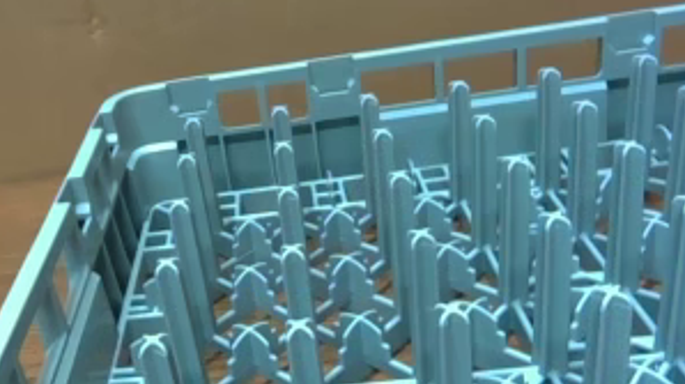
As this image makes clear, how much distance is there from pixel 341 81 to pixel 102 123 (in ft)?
0.501

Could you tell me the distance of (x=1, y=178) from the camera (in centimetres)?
62.5

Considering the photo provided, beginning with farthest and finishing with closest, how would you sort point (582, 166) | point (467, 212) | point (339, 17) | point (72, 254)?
point (339, 17) > point (467, 212) > point (582, 166) > point (72, 254)

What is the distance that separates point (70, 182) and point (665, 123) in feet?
1.188

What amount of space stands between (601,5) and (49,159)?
0.460 metres

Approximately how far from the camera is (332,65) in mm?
467

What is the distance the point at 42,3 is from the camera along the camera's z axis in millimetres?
558

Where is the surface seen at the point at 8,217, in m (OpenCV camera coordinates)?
(-0.268, 0.021, 0.564)

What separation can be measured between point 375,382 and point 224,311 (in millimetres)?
111

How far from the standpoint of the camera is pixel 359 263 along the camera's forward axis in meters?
0.445

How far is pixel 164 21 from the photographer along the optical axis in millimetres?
575

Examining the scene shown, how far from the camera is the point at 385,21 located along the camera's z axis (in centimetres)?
59.1

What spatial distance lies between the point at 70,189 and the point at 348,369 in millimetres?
162

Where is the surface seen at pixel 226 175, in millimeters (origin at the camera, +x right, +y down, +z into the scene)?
(-81, -11, 511)

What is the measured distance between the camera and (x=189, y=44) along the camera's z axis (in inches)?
23.01

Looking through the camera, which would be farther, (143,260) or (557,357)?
(143,260)

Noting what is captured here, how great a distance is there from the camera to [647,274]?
0.412 metres

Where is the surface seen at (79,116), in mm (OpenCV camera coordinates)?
(-222, -64, 604)

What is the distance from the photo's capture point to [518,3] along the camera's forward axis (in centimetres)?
59.3

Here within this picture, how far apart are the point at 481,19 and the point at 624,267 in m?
0.272

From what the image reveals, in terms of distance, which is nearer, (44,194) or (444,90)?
(444,90)

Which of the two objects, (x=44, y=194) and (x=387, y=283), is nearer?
(x=387, y=283)

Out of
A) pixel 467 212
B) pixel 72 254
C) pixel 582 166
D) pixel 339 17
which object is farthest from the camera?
pixel 339 17
